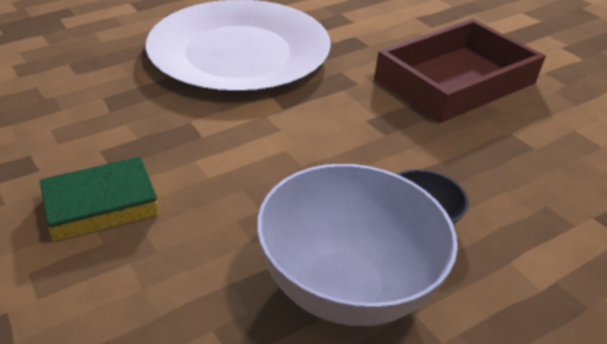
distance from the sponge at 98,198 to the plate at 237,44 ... 0.384 m
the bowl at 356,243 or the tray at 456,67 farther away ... the tray
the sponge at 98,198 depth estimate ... 0.589 m
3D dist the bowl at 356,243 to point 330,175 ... 0.072 m
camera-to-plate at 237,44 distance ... 0.889 m
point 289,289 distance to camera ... 0.482 m
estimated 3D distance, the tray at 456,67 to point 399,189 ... 0.357 m
